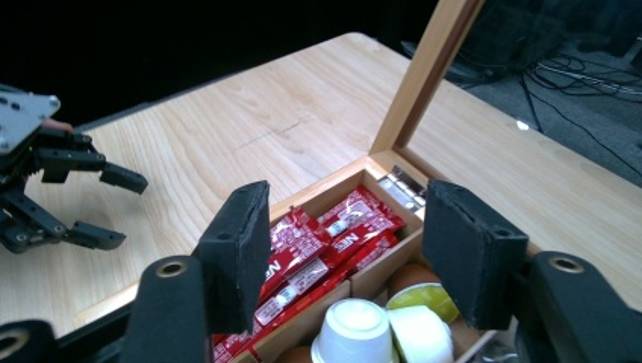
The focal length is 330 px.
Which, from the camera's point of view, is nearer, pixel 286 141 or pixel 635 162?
pixel 286 141

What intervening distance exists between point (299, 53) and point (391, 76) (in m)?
0.159

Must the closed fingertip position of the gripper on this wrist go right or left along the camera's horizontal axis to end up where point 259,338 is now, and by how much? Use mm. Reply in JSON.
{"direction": "left", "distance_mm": 46}

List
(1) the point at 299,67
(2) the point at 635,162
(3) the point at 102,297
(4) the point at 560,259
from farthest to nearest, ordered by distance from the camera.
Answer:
(2) the point at 635,162 > (1) the point at 299,67 > (3) the point at 102,297 > (4) the point at 560,259

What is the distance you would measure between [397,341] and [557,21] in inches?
68.32

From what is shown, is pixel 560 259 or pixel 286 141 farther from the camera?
pixel 286 141

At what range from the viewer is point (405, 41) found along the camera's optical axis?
62.44 inches

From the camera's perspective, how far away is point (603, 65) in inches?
63.45

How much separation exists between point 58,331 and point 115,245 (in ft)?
0.251

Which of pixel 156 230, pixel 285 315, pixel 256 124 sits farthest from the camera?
pixel 256 124

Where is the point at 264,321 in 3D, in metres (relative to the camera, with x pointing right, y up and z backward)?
(-0.035, -0.087, -0.204)

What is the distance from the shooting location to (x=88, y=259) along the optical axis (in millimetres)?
304

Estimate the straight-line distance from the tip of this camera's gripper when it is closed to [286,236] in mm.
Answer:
117

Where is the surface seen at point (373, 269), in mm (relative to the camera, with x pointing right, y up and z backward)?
(34, -57, -213)

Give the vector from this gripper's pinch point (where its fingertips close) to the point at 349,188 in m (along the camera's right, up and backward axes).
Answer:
(0.014, 0.001, -0.156)

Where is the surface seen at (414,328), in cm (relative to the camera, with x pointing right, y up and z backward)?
(5.5, -8.7, -19.4)

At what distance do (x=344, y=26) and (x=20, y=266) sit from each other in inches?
59.28

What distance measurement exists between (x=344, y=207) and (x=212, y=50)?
1.171 meters

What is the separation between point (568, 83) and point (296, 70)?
5.273 feet

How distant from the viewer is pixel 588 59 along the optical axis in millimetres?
1651

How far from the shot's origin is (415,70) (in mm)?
232

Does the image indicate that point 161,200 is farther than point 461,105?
No

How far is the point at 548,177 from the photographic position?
1.134ft

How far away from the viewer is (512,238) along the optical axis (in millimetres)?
67

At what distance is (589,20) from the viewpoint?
1636mm

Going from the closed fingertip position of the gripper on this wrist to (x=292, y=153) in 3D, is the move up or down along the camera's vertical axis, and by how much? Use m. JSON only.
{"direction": "up", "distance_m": 0.039}

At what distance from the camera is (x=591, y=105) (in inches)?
56.02
